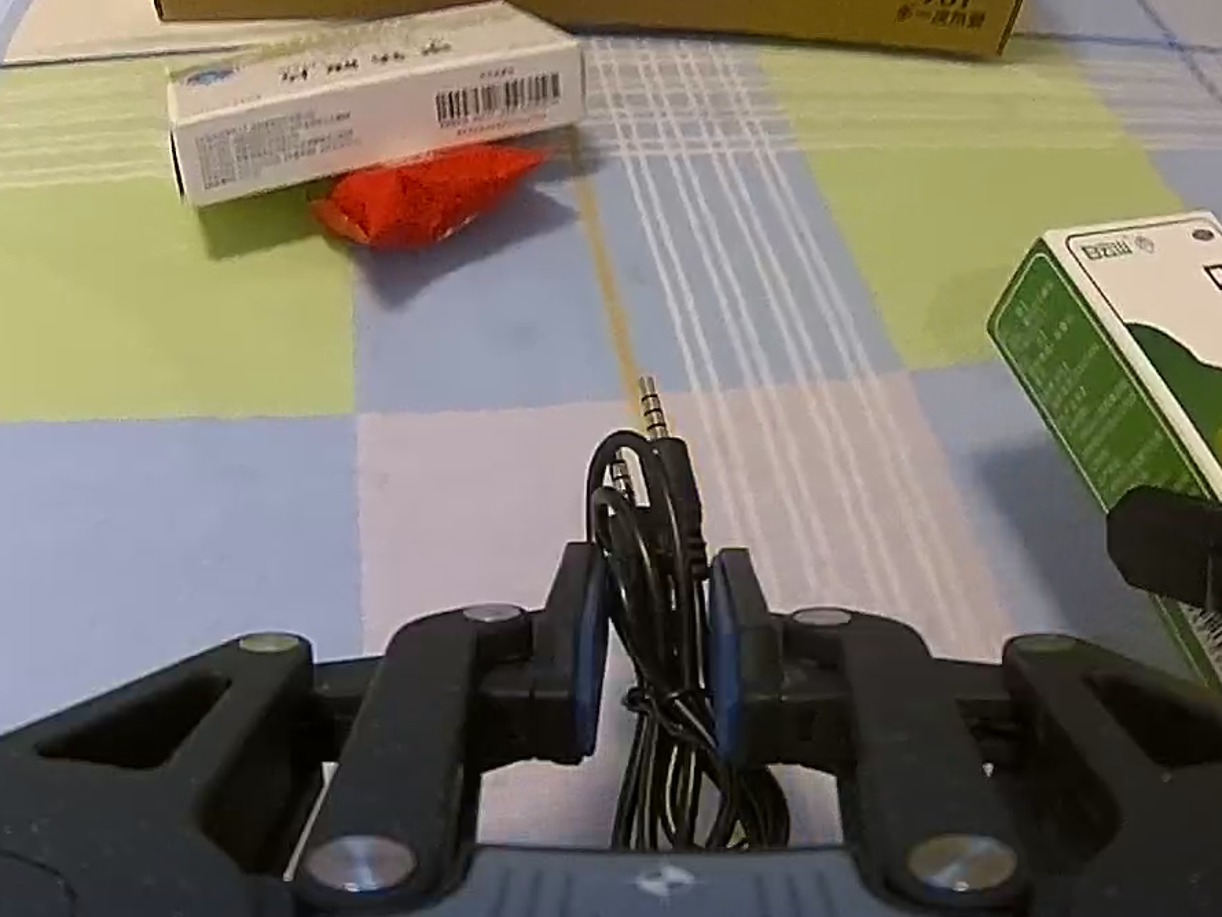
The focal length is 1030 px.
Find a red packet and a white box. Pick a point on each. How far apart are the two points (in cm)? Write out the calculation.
Red packet: pixel (419, 200), depth ≈ 26.5 cm
White box: pixel (327, 101), depth ≈ 26.3 cm
Gap in the image plane ≈ 3.8 cm
Depth gap = 26.5 - 26.3 = 0.2 cm
Distance = √(gap in the image plane² + depth gap²) = √(3.8² + 0.2²) = 3.8 cm
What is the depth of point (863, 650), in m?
0.10
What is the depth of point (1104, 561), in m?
0.24
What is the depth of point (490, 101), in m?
0.28
